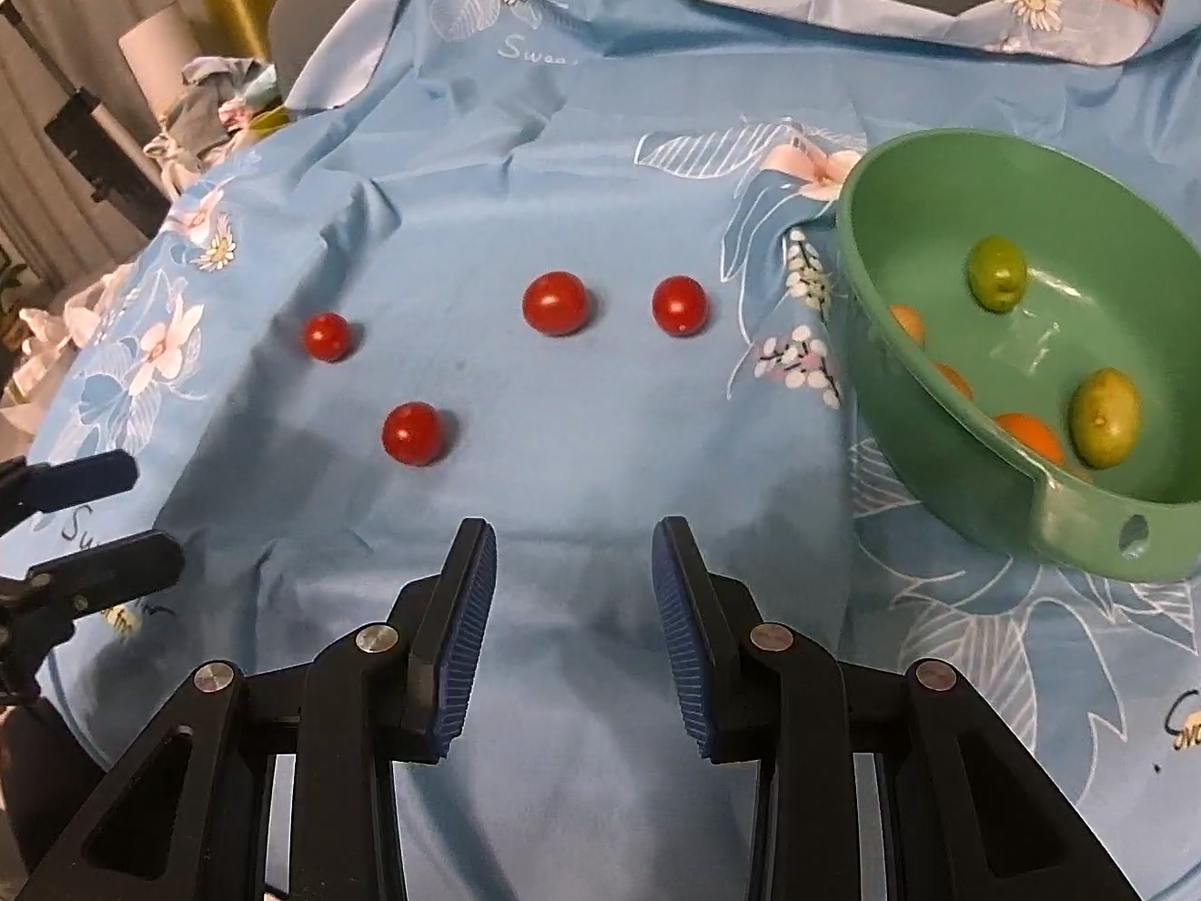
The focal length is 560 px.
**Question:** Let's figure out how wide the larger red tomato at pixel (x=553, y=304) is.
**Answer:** Somewhere near 3.2 centimeters.

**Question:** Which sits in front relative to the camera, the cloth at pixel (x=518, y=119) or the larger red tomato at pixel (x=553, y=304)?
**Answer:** the larger red tomato

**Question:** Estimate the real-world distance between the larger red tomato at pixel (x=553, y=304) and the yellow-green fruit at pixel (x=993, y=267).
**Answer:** About 22.0 centimeters, straight-line.

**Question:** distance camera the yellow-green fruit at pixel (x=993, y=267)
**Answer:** About 21.6 centimeters from the camera.

